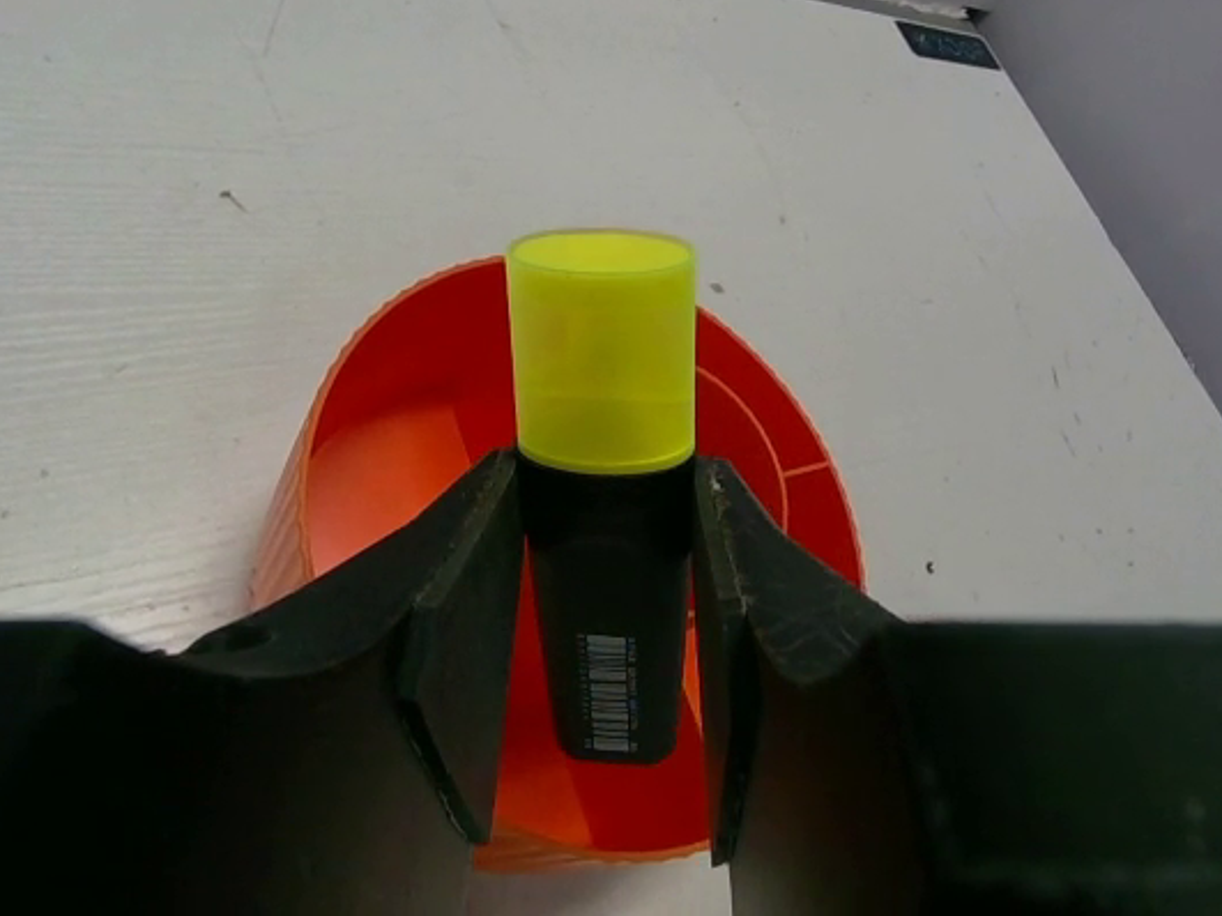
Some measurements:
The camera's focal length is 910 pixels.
**Question:** To grasp the yellow-capped marker near (599,295), what opening width is needed?
(A) 5.5 centimetres (B) 2.5 centimetres (C) 11.8 centimetres (D) 25.6 centimetres
**Answer:** B

**Question:** Compare the depth of the yellow-capped marker near (599,295) and the orange-red organiser. Which is farther?
(A) the orange-red organiser (B) the yellow-capped marker
**Answer:** A

